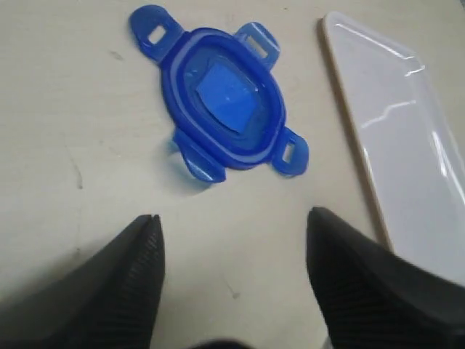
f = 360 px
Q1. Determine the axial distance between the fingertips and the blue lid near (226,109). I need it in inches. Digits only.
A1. 4.1

